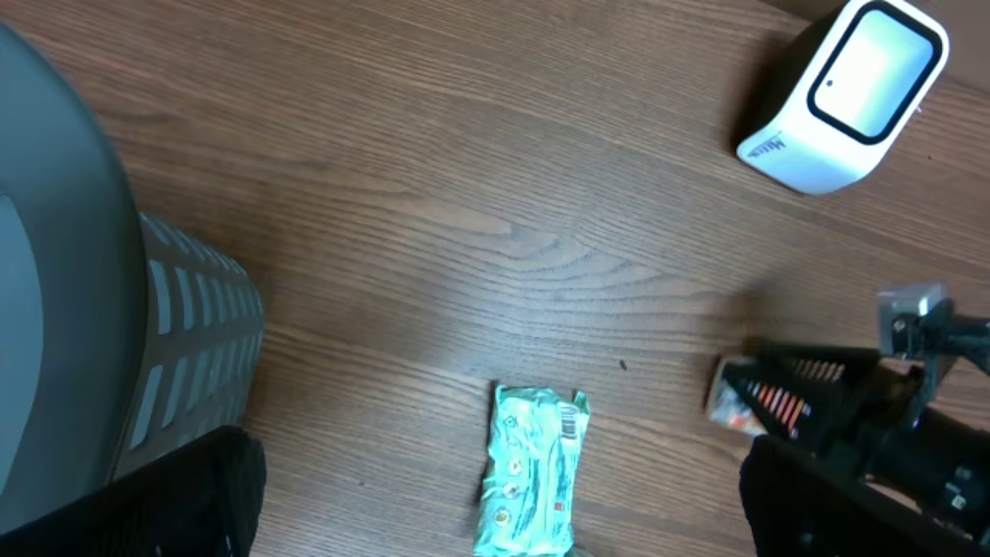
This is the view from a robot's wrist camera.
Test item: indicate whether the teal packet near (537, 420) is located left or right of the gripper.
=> right
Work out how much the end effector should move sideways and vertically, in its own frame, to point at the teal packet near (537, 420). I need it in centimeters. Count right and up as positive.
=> +3.0, -18.4
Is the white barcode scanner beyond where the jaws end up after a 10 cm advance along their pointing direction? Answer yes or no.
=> Yes.
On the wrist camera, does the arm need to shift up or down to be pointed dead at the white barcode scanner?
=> up
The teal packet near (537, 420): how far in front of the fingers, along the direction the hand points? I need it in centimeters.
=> 21.7
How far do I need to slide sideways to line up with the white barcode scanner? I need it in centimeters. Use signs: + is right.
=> +26.3
